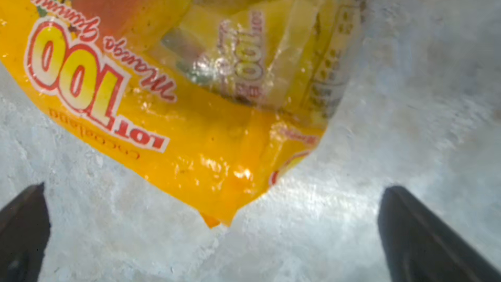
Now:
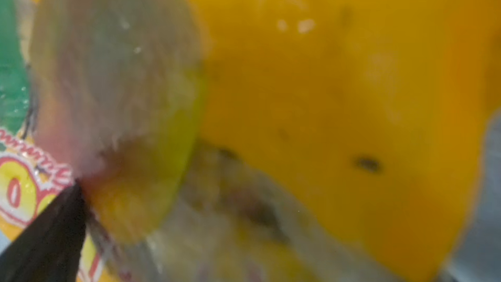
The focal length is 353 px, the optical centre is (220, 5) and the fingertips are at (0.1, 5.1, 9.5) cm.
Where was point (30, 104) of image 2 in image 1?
out of view
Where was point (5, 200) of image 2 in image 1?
[39, 65]
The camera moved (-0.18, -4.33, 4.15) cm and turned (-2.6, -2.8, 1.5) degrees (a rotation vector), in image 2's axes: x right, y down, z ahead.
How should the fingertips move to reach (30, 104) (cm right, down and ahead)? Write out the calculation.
Match in image 1: out of view, so can't triangulate
Depth by eye ~ 8.8 cm
Right of the camera ~ -4.7 cm
Down from the camera ~ 2.3 cm
Offset = (right, down, depth) - fingertips = (-4.7, 2.3, 8.8) - (0.1, 5.1, 9.5) = (-4.8, -2.8, -0.7) cm
Between the fingers? no
